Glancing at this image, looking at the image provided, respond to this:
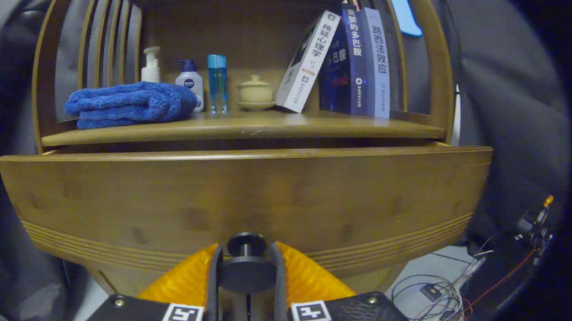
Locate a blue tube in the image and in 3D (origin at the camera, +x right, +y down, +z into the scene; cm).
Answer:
[217, 82], at (-13.5, -18.4, 42.0)

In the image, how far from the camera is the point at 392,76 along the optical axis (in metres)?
0.353

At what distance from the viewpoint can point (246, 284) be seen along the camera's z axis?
0.113 m

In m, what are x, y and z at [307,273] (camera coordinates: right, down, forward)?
(0.014, 0.068, 0.105)

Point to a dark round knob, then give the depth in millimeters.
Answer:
(246, 262), 111 millimeters

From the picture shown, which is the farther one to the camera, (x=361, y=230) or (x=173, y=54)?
(x=173, y=54)

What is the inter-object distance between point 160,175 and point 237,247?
2.95 inches

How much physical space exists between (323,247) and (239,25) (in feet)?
1.883

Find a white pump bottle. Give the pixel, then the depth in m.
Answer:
(151, 66), 0.392 m

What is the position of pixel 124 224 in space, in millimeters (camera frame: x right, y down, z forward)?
(-119, 57, 132)

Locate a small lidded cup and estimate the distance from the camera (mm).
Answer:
[255, 91], 417 mm

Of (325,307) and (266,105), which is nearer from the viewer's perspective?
(325,307)

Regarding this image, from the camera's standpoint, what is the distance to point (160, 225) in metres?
0.136

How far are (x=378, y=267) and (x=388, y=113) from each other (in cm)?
30.5

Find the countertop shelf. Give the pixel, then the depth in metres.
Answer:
(277, 126), 0.206 metres

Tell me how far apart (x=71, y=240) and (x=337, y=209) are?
9.57 inches

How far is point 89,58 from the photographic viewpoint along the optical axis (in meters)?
0.231

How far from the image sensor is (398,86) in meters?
0.343

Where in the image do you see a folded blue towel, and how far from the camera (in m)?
[131,103], 0.217 m

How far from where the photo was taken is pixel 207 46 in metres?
0.465

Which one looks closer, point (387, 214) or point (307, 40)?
point (387, 214)

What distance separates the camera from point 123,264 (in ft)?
0.455

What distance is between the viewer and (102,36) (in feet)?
0.792
